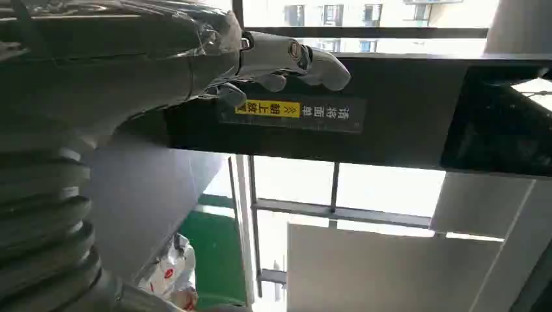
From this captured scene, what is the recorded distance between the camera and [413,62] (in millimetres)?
338

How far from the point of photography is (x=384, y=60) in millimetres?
346
